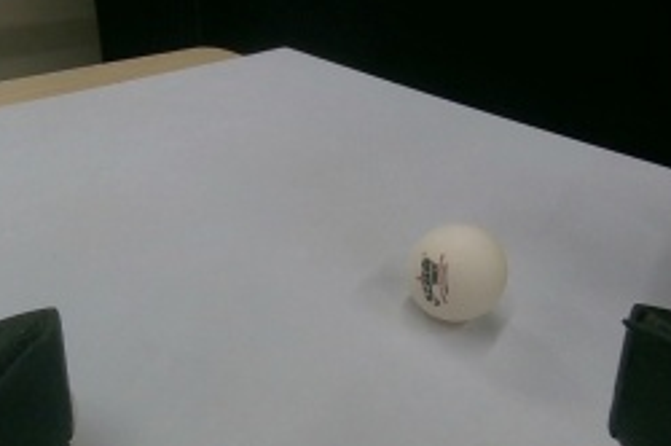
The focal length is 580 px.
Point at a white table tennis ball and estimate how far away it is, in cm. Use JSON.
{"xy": [457, 272], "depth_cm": 22.0}
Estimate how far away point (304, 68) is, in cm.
52.8
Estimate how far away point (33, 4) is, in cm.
145.9
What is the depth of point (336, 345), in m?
0.225
